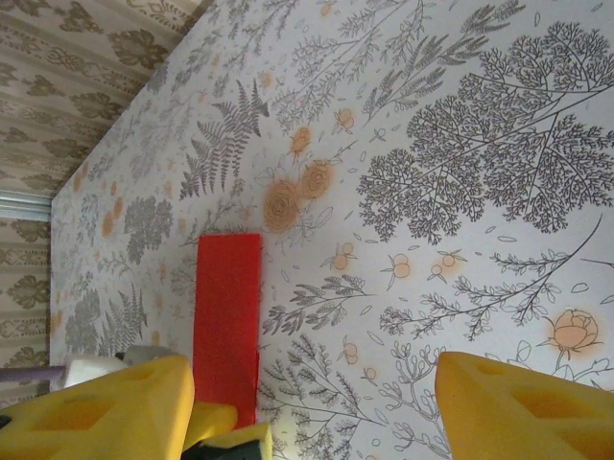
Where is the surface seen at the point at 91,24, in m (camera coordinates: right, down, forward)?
(-0.263, -0.247, 0.446)

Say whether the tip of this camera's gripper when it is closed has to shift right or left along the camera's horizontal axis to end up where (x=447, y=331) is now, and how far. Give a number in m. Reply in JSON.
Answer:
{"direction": "right", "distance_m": 0.077}

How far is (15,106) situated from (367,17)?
55.1 cm

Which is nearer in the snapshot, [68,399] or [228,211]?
[68,399]

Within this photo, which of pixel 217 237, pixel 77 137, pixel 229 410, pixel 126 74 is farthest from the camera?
pixel 77 137

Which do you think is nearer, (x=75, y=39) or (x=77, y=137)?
(x=75, y=39)

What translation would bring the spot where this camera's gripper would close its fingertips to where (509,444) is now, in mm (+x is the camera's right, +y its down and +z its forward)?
(32, 0, -32)

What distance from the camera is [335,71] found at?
28.8cm

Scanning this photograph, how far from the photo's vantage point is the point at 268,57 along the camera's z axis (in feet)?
1.128

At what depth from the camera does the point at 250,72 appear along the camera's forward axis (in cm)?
35.8

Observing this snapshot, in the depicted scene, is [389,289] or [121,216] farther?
[121,216]

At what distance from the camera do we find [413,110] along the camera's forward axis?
24.1cm

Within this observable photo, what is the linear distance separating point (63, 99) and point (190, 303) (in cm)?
39.6

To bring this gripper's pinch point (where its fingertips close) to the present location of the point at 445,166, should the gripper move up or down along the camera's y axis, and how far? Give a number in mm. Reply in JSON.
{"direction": "up", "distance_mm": 73}

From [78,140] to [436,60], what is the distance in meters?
0.633

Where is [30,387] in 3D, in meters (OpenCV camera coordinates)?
(-0.526, 0.298, 0.697)

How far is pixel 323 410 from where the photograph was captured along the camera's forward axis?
0.864 feet

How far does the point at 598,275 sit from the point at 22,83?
66.8 cm

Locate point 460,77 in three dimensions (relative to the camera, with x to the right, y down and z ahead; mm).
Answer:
(90, -91, 222)

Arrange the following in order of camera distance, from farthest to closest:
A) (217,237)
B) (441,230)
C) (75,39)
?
(75,39)
(217,237)
(441,230)

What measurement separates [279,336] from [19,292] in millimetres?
703

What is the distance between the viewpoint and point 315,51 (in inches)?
12.00

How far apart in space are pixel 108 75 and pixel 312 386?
1.651ft

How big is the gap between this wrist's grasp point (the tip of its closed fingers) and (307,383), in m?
0.199

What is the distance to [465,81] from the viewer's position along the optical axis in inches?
8.65

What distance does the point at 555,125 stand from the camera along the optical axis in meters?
0.187

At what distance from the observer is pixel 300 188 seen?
0.984ft
